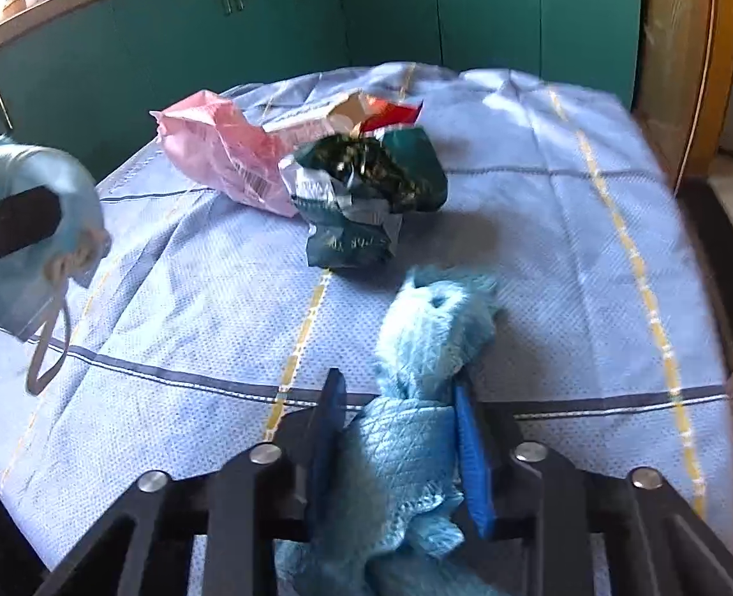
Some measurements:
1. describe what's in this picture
A two-fingered gripper is at a table covered with a blue cloth with dark and yellow stripes, with a bunched light blue cloth between its fingers, crumpled pink and green wrappers further back, a pale blue object with a strap at the left, and green cabinets behind.
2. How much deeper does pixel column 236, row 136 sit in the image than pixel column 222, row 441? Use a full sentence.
Pixel column 236, row 136 is more remote from the camera than pixel column 222, row 441 by 1.7 inches.
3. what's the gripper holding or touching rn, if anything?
It has a bunched-up light blue cloth between its fingers.
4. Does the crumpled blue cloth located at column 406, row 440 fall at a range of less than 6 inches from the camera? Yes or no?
yes
